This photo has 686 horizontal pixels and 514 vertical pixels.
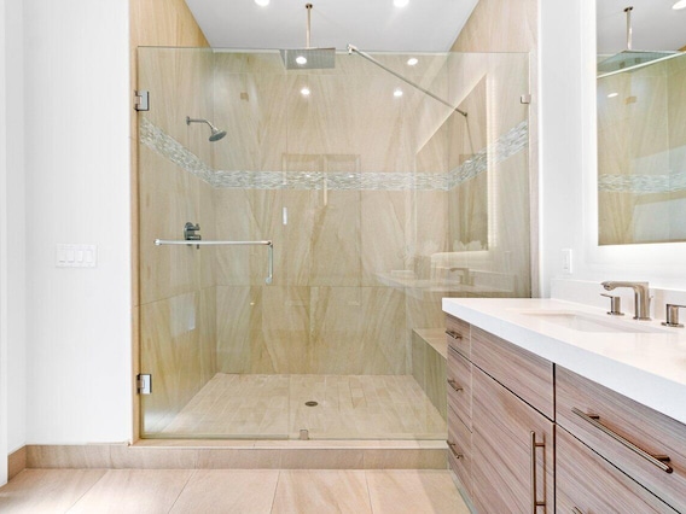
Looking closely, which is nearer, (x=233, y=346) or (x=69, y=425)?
(x=69, y=425)

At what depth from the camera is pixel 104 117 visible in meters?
2.12

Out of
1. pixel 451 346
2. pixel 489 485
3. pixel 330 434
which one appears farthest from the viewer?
pixel 330 434

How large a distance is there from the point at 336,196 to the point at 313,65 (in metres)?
0.79

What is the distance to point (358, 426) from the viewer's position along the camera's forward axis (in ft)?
7.44

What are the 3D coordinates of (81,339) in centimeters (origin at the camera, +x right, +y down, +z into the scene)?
(-134, 42, 212)

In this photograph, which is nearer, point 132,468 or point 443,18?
point 132,468

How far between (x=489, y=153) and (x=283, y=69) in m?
1.30

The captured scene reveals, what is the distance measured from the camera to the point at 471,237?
2.39 m

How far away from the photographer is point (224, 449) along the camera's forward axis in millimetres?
2117

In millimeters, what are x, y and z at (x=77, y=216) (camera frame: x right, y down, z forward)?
(-1351, -206, 2114)

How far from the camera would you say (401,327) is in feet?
8.46

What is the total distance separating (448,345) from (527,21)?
1731mm

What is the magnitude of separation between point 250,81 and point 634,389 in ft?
7.86

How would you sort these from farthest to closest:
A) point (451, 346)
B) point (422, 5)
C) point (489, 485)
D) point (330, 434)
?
1. point (422, 5)
2. point (330, 434)
3. point (451, 346)
4. point (489, 485)

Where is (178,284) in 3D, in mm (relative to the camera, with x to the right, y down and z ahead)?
(-979, 161, 2459)

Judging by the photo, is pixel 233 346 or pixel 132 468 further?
pixel 233 346

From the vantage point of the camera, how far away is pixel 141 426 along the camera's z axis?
7.21 ft

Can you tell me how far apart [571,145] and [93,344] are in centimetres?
256

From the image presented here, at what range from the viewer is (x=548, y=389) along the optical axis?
3.47 ft

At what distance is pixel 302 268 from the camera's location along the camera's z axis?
250 centimetres

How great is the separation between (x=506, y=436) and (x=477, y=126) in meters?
1.77

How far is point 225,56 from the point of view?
2.48 metres
